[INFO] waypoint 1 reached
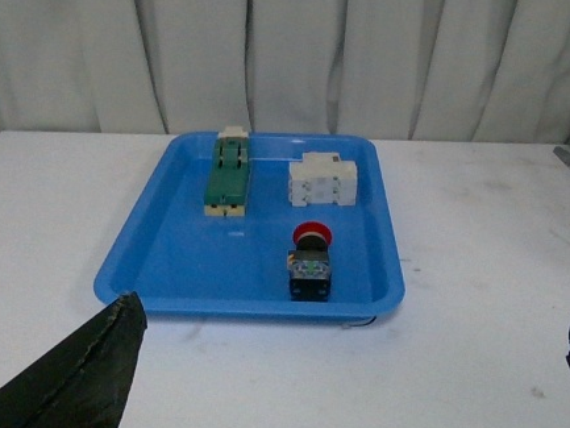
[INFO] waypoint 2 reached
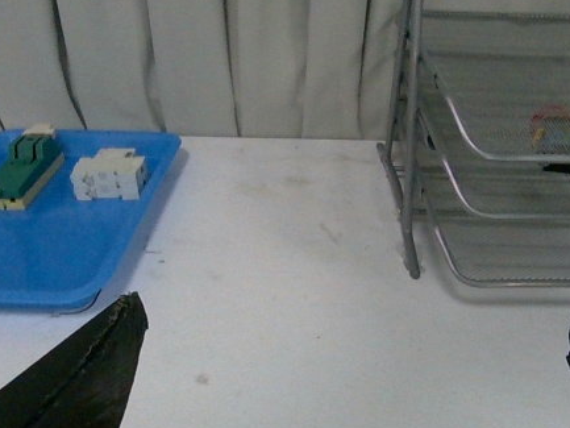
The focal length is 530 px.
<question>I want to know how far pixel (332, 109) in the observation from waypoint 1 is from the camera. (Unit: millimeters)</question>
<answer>710 millimetres</answer>
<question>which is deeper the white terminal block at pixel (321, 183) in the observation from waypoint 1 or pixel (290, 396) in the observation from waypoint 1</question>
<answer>The white terminal block at pixel (321, 183) in the observation from waypoint 1</answer>
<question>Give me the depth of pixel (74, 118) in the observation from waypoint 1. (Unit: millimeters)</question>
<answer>730 millimetres</answer>
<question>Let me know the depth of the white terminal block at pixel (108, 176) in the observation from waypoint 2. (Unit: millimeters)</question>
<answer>598 millimetres</answer>
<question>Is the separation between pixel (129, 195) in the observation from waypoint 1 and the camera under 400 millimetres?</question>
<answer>No</answer>
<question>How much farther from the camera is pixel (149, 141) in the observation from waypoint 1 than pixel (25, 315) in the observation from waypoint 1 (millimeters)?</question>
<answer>272 millimetres</answer>
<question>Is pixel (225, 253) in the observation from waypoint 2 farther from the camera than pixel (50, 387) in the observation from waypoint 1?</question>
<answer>Yes</answer>
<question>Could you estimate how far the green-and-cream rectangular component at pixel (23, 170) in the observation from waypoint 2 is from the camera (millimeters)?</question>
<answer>618 millimetres</answer>
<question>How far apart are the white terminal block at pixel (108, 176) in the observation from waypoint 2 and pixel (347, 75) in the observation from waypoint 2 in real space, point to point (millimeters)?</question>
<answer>318 millimetres</answer>
